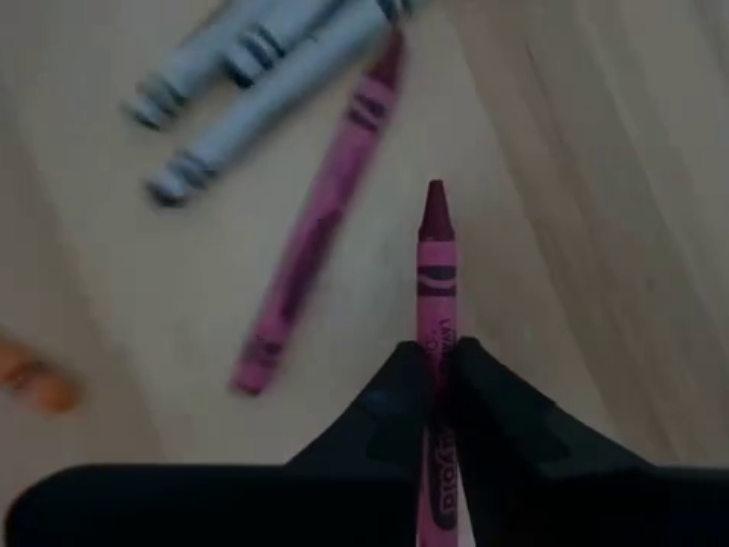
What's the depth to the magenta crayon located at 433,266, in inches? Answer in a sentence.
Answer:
Seen from the camera, the magenta crayon located at 433,266 lies at a depth of 3.9 inches.
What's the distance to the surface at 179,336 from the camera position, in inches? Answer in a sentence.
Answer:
The distance between the lens and the surface at 179,336 is 5.2 inches.
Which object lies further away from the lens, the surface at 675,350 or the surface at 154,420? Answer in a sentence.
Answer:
For the surface at 675,350 versus the surface at 154,420, the deeper object is the surface at 154,420.
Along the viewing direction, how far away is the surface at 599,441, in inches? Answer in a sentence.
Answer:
Looking through the camera, the surface at 599,441 is about 2.5 inches away.
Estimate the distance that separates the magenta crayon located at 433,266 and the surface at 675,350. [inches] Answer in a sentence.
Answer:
distance from the magenta crayon located at 433,266 to the surface at 675,350 is roughly 2.3 inches
